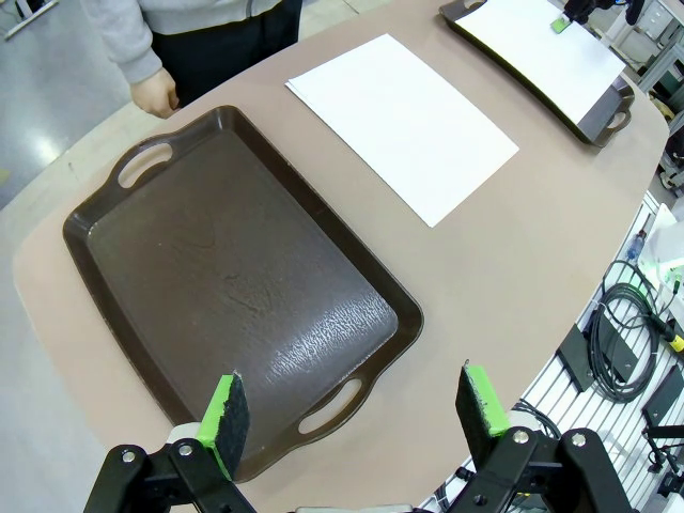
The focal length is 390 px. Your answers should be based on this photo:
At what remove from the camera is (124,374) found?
39.2 centimetres

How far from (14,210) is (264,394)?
1.656 metres

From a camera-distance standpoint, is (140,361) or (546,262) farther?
(546,262)

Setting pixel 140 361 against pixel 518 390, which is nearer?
pixel 140 361

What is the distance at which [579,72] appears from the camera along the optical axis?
24.14 inches

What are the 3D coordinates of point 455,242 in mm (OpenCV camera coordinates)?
(147, -25, 477)

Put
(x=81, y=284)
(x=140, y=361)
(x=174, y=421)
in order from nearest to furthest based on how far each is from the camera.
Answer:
(x=174, y=421)
(x=140, y=361)
(x=81, y=284)

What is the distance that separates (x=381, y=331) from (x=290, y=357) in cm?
10.6

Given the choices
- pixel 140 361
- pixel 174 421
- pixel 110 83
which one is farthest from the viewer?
pixel 110 83

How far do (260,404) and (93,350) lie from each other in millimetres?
218

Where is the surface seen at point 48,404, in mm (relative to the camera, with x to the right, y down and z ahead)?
(-1085, 533, 1075)

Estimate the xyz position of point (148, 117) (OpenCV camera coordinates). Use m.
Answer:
(-0.819, -0.615, 1.430)

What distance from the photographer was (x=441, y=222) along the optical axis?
1.584ft

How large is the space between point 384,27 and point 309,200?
0.384m

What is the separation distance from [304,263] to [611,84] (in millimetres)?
750

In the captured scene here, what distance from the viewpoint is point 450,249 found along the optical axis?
0.473m

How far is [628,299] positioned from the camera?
63.2 cm

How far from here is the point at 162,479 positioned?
8.4 centimetres

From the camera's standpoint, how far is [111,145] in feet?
4.519

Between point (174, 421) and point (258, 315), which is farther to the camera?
point (258, 315)

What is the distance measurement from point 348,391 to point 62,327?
0.367 m

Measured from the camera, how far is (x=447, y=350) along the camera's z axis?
434mm

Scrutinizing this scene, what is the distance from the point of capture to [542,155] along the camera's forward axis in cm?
53.8
